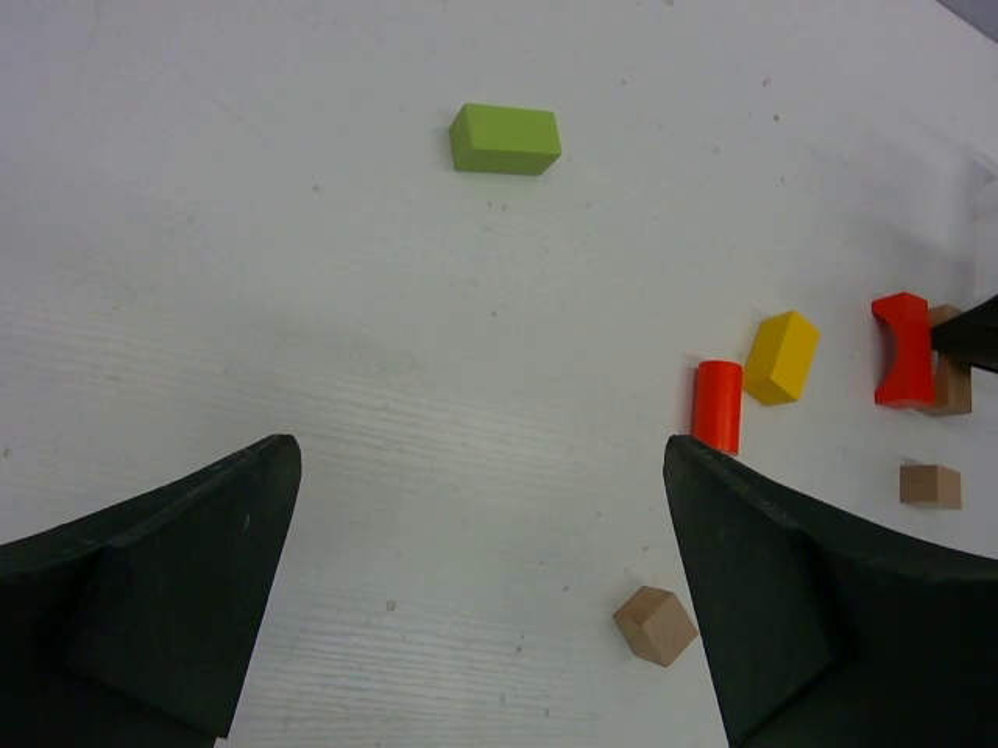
**Which way in the frame, right or left, does the brown cube at (657, 627) need to be nudged to align with the gripper? Answer in JSON.**
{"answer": "left"}

**would sliding the yellow block at (785, 346) to the right take it further from the gripper? Answer in JSON.**
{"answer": true}

**Which way does the red cylinder need to move, left or right, to be horizontally centred in the photo? Answer in JSON.**
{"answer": "left"}

**To end up at the red cylinder, should the green block at (493, 139) be nudged left or right? Answer in JSON.**
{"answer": "right"}

**Using the brown cube at (657, 627) as the origin, is the red cylinder up or down along the image's vertical axis? Answer in JSON.**
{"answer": "up"}

**Which way, up or down in the image, would the brown cube at (657, 627) have to slide to end up at the green block at (493, 139)? Answer in JSON.**
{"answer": "up"}

**Please state whether the yellow block at (785, 346) is down or up from the green block at (493, 139) in the image frame. Answer in JSON.**
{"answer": "down"}

